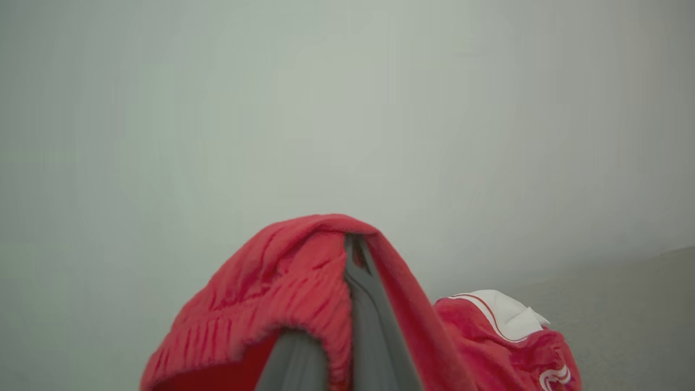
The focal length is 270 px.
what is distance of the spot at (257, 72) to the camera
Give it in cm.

The camera is 57.2 cm from the spot at (257, 72).

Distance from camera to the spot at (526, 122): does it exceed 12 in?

yes

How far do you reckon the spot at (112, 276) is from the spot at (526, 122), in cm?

Roughly 110.4 cm in a straight line.

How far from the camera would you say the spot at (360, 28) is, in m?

It's 0.569 m away.

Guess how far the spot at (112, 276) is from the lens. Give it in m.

Roughly 0.641 m.

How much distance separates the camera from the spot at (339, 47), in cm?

57.4 cm.

